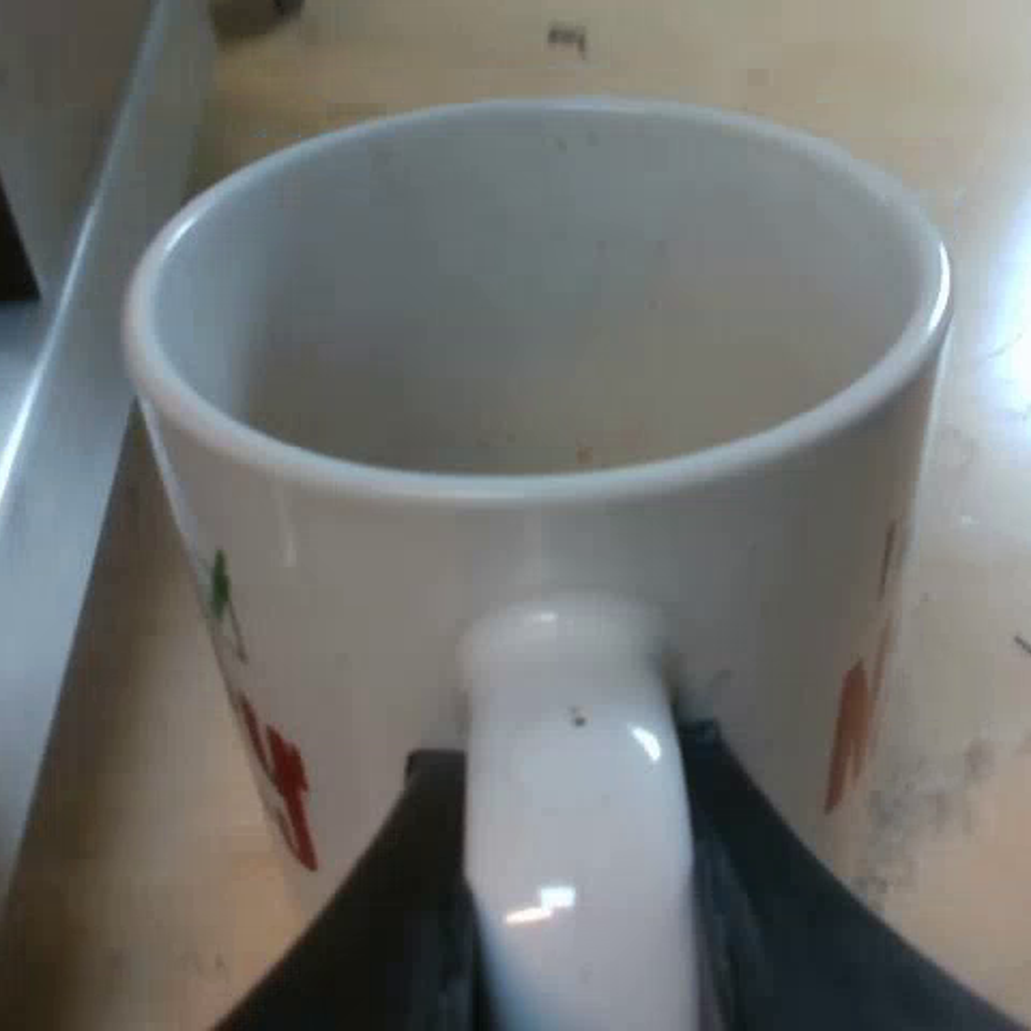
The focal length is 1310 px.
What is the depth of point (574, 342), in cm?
18.9
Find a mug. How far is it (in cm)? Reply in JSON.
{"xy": [538, 396], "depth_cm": 19.4}
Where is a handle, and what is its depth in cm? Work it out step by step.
Location: (576, 806)
Endpoints: (466, 819), (685, 810)
Size in pixels = √((685 − 466)² + (819 − 810)²) = 219 px
Real size ≈ 1.6 cm
Depth = focal length × real size ÷ size in pixels = 1310 × 1.6 ÷ 219 = 9.6 cm
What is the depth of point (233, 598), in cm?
13.4
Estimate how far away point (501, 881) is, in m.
0.089
